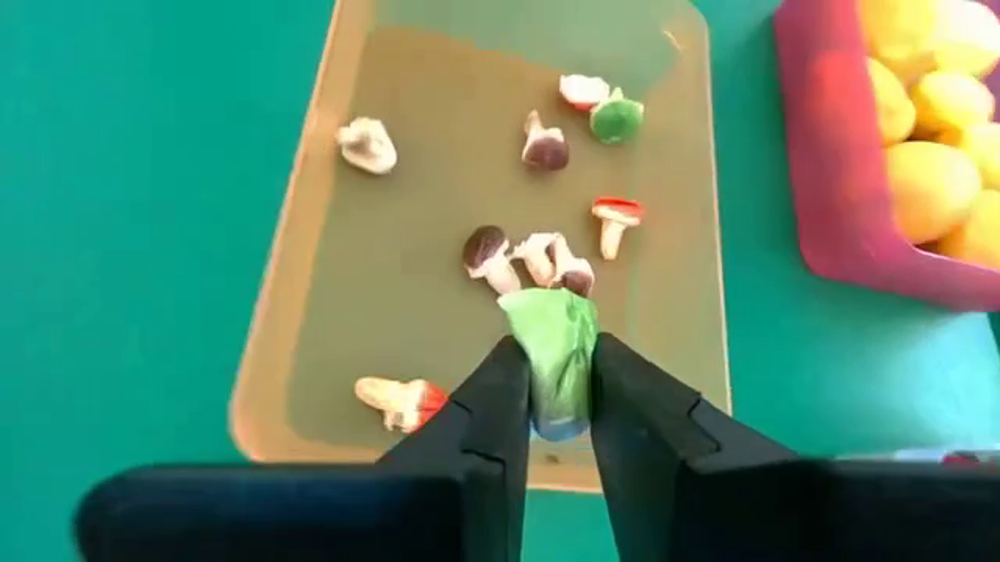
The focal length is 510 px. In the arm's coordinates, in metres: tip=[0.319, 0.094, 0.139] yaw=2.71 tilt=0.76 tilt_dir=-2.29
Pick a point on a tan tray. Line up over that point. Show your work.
Tan tray: pixel (321, 289)
Where the gripper would land: (547, 366)
Gap right in the image: about -0.060 m
Gap up in the image: about 0.058 m
Image right, in the arm's axes = (cos(yaw), sin(yaw)) = (cos(2.71), sin(2.71)) = (-0.908, 0.418)
Image up, in the arm's axes = (-sin(yaw), cos(yaw)) = (-0.418, -0.908)
Move = gap right * image right + gap up * image up = -0.060 * (-0.908, 0.418) + 0.058 * (-0.418, -0.908) = (0.030, -0.078) m
Target = tip + move = (0.319, 0.094) + (0.030, -0.078) = (0.349, 0.016) m
Length of the move = sqrt(0.030^2 + (-0.078)^2) = 0.084 m
Lined up before the move (within 0.02 m)? 0.084 >= 0.02, so no
